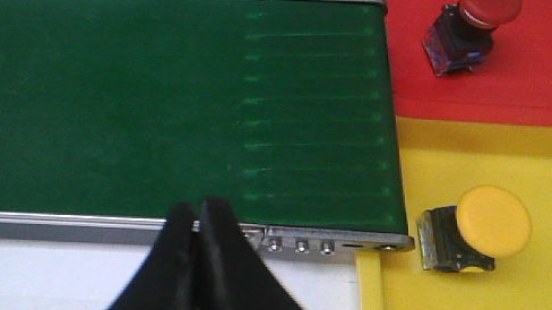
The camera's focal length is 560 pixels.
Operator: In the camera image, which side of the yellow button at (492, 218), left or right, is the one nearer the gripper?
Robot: Left
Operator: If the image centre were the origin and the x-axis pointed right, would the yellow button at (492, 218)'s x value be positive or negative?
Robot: Positive
